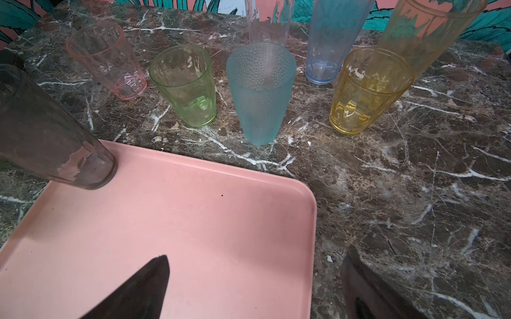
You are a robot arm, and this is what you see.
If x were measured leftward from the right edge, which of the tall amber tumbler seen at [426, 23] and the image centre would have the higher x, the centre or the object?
the centre

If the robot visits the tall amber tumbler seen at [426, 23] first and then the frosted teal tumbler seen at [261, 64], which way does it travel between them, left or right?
left

